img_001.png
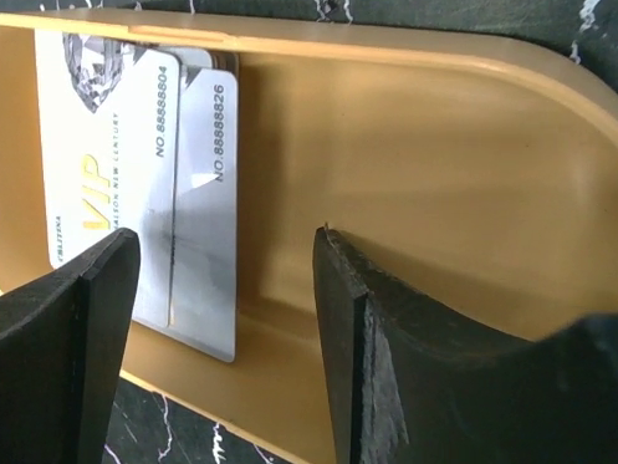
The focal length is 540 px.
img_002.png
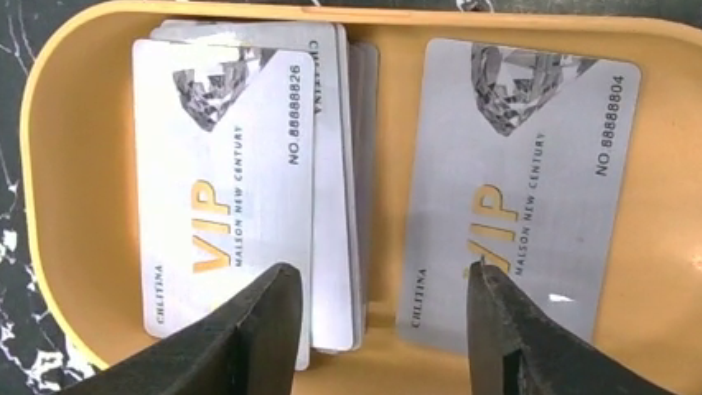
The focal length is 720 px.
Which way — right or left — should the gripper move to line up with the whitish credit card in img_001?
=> Left
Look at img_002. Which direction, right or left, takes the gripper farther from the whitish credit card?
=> Left
